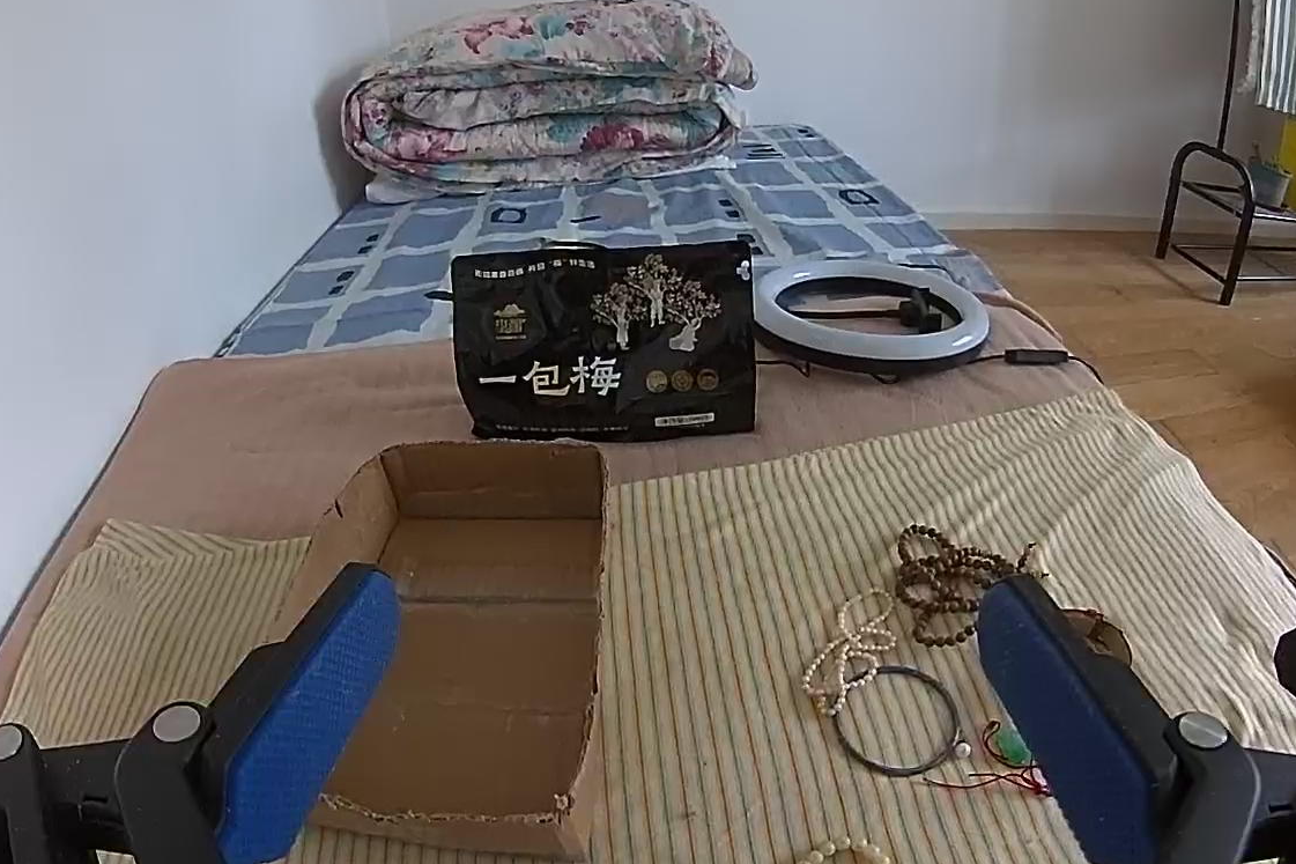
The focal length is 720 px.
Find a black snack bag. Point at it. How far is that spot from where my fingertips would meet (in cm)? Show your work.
Where the fingertips would meet: pixel (680, 559), depth ≈ 13.1 cm
Black snack bag: pixel (572, 340), depth ≈ 55.5 cm
Ahead = object depth - fingertip depth = 55.5 - 13.1 = 42.4 cm
Right of the fingertips ≈ -8.5 cm
Down from the fingertips ≈ -6.0 cm
Total distance = √(ahead² + right² + down²) = √(42.4² + (-8.5)² + (-6.0)²) = 43.7 cm
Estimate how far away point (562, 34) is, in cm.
112.7
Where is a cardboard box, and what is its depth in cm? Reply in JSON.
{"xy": [469, 747], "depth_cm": 32.6}
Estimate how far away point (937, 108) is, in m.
1.764
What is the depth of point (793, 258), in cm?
93.9
